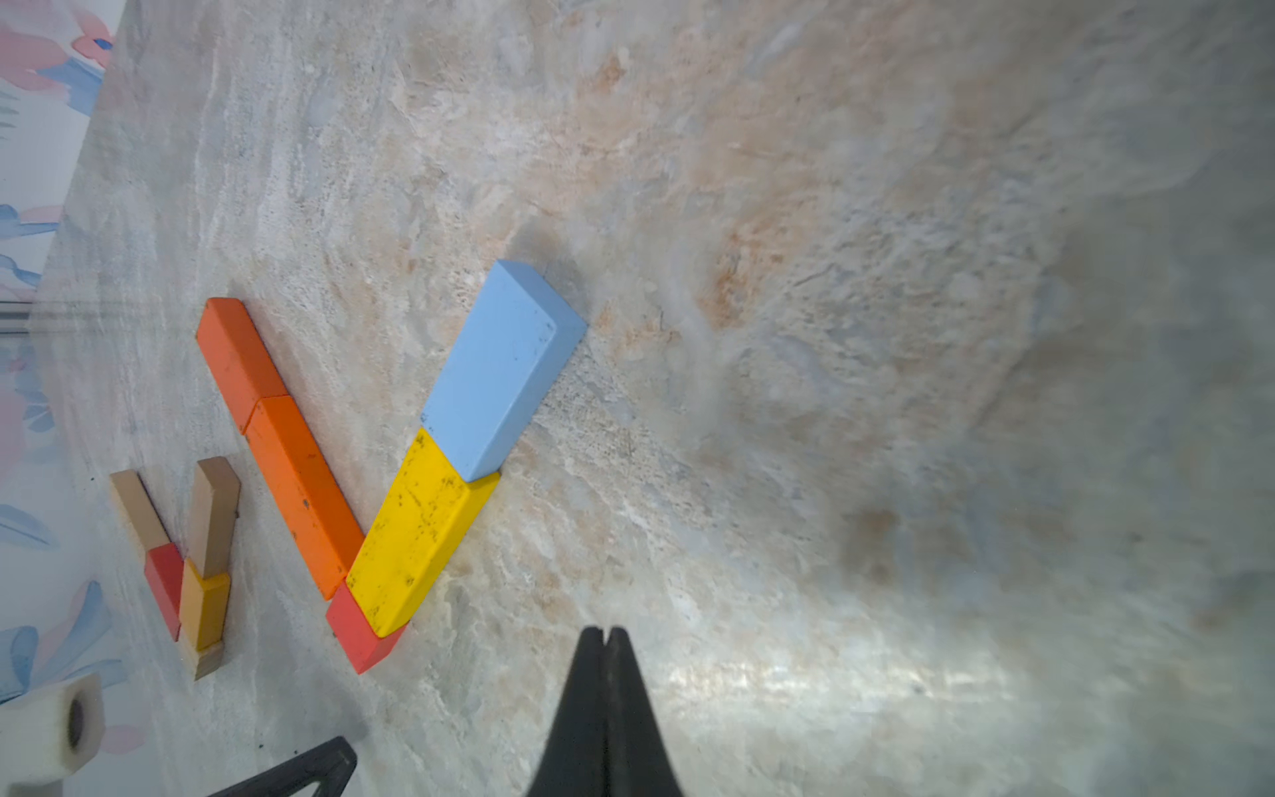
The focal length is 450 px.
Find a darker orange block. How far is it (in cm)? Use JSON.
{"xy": [239, 358], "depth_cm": 21.5}
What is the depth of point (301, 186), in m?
0.195
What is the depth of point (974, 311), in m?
0.087
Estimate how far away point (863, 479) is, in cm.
10.1
